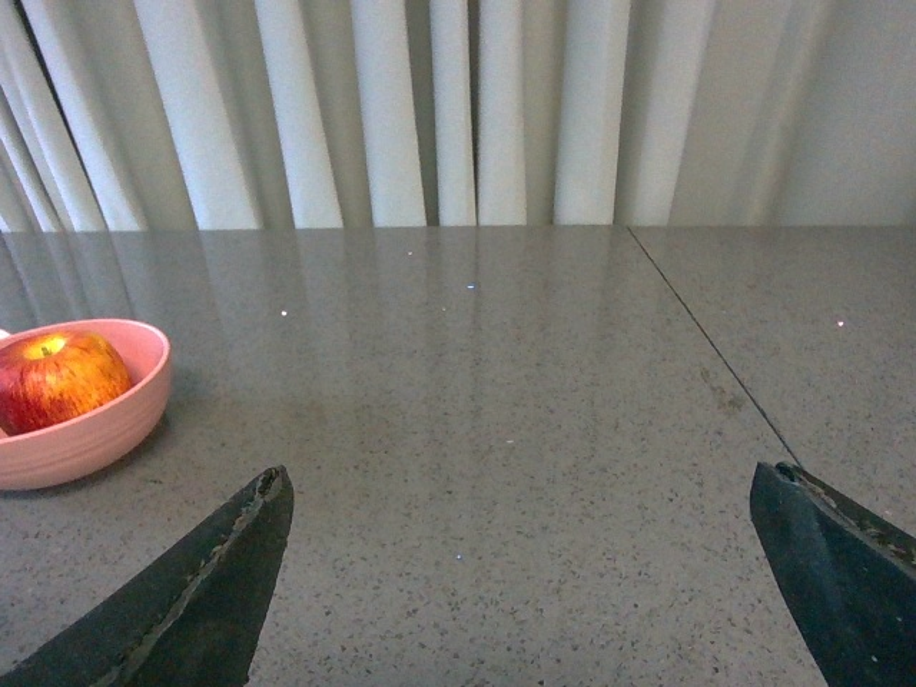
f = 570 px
### tool tip to the bowl @ (86, 431), distance please
Round it.
0.29 metres

